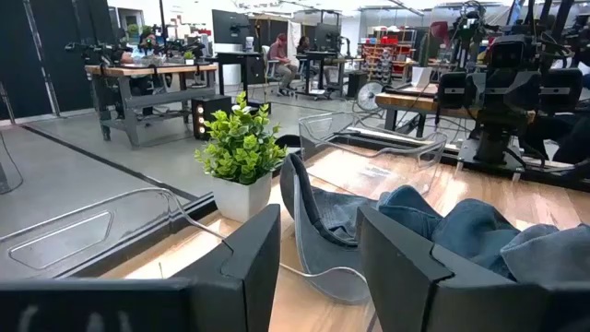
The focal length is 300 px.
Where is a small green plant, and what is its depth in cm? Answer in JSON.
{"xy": [242, 155], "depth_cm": 39.0}
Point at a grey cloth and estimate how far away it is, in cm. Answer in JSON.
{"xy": [546, 254], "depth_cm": 23.5}
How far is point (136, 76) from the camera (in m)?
3.039
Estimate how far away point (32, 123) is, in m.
3.928
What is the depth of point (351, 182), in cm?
60.4
